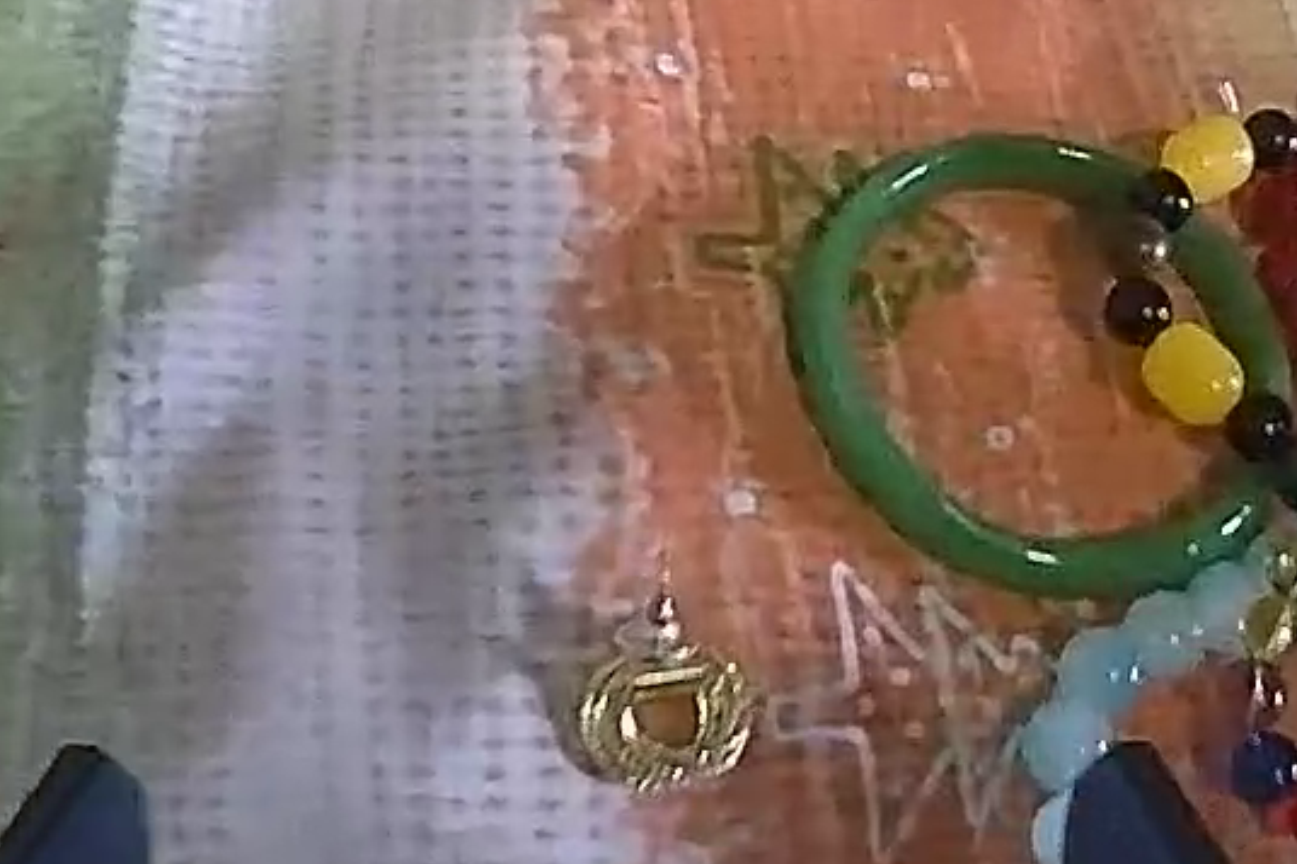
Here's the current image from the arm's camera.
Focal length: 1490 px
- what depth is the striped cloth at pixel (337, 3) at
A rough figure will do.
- 23 centimetres
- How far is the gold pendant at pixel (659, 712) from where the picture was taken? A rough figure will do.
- 18 centimetres
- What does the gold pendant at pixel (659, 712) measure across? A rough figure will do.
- 2 centimetres
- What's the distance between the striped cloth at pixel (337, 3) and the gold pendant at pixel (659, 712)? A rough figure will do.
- 12 centimetres
